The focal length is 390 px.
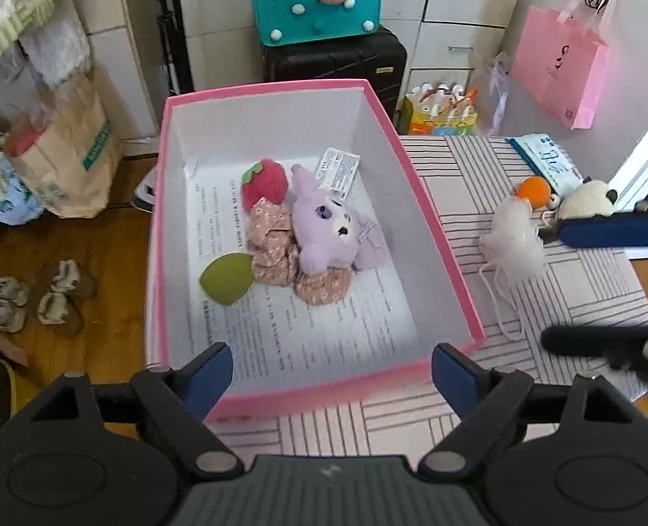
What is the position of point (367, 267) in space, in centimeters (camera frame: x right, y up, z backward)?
(4.2, -0.4, -37.0)

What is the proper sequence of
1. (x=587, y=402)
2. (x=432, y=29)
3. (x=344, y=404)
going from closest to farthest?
(x=587, y=402) < (x=344, y=404) < (x=432, y=29)

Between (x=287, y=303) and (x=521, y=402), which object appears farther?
(x=287, y=303)

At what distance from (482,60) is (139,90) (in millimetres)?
1176

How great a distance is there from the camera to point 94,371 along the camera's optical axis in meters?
0.94

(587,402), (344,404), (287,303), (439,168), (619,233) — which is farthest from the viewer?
(439,168)

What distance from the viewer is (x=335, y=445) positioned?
0.958ft

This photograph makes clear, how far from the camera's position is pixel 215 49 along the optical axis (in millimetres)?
932

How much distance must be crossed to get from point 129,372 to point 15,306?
18.20 inches

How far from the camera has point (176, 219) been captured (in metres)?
0.34

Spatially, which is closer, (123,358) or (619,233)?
(619,233)

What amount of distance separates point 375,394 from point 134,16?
1174 mm

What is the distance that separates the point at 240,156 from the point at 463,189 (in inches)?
10.48

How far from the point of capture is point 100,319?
1011 mm

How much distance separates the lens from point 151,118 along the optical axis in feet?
3.87

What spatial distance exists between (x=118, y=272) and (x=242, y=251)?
35.64 inches

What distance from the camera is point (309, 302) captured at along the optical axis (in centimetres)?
34.3

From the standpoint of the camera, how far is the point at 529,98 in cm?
104.1

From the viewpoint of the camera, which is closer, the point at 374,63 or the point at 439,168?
the point at 439,168

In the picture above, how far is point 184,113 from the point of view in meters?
0.35

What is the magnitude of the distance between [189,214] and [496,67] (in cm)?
117.2

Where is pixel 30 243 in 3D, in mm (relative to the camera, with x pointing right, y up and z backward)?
(-1039, 67, -1090)

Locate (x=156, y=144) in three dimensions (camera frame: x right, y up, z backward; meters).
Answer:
(-0.606, 0.425, -1.273)
